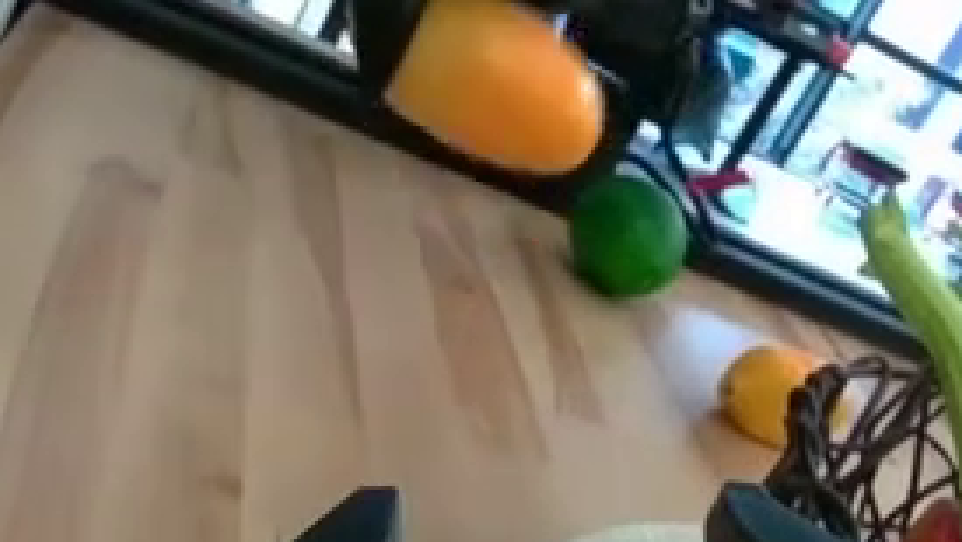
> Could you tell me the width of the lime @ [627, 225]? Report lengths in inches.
2.6 in.
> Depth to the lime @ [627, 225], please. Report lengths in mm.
678 mm.
